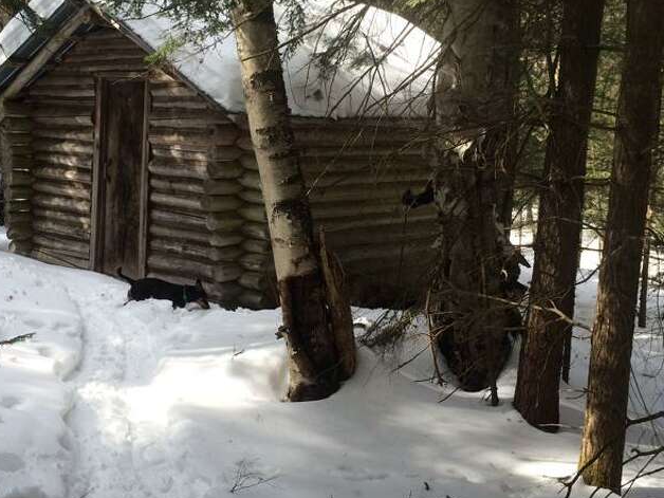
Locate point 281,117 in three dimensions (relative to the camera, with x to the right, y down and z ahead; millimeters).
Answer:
(-390, -1017, 5740)

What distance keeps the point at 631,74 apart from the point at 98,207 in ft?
29.3

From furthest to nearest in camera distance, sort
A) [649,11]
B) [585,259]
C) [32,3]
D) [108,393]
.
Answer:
[585,259], [32,3], [108,393], [649,11]

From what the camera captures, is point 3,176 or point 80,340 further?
point 3,176

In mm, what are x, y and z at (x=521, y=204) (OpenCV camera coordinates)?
(1397, -333, 5646)

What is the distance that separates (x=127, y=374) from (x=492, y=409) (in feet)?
10.6

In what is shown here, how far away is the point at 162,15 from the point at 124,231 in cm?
669

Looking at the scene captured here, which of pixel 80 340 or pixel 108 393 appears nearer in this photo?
pixel 108 393

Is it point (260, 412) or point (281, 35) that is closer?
point (260, 412)

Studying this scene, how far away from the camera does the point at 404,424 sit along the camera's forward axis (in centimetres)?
543

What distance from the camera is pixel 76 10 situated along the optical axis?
10138 millimetres

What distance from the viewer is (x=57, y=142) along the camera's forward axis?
1206 centimetres

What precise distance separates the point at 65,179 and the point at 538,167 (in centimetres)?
742

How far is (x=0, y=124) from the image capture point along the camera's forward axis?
12165mm

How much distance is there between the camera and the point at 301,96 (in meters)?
9.20

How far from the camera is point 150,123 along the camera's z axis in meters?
10.4

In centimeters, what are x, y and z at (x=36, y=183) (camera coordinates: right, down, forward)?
(-508, -112, 1247)

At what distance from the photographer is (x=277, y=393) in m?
5.96

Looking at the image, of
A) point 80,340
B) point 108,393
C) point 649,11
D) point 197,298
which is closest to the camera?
point 649,11

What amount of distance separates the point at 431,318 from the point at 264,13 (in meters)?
2.72

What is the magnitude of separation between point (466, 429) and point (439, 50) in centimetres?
264

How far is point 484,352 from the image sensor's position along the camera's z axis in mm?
6075

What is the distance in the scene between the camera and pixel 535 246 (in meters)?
5.18
